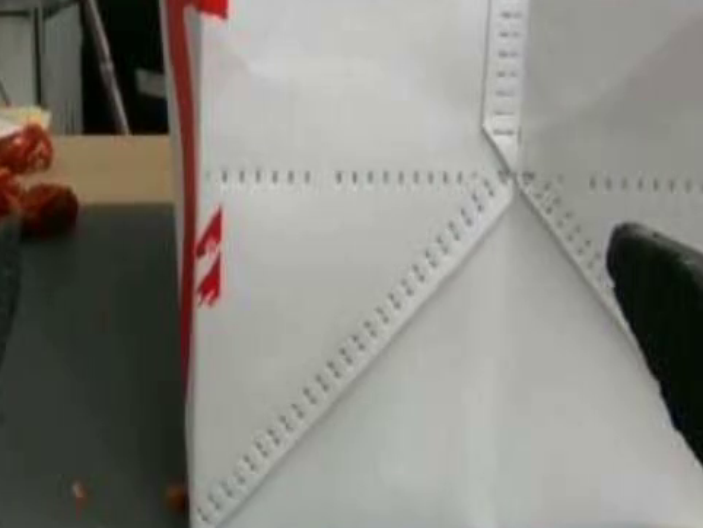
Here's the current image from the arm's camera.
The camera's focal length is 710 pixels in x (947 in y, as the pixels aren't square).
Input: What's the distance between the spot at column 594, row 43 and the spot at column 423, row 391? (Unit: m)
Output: roughly 0.095 m
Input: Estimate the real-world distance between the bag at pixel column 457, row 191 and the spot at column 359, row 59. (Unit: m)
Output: roughly 0.044 m
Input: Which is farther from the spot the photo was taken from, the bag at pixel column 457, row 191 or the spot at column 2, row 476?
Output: the spot at column 2, row 476
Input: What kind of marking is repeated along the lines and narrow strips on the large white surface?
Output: Short dark dashes
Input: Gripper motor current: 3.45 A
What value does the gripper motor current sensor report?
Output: The gripper motor current sensor reports 3.45 A.
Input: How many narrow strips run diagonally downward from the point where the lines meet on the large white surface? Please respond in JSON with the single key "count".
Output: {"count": 2}
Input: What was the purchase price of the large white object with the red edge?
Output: The purchase price of the white object cannot be determined from the photo.
